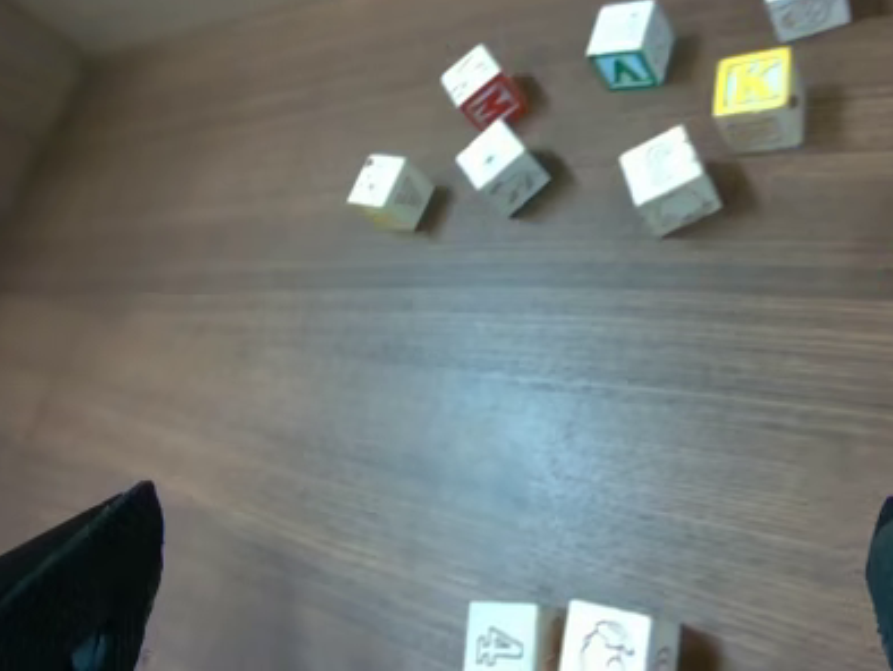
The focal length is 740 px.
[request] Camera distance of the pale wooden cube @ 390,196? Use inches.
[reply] 15.4 in
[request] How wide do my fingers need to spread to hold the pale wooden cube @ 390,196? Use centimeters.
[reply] 4.0 cm
